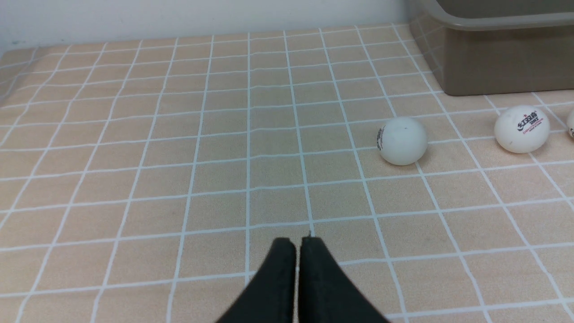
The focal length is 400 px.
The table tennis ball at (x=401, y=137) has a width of 4 centimetres.
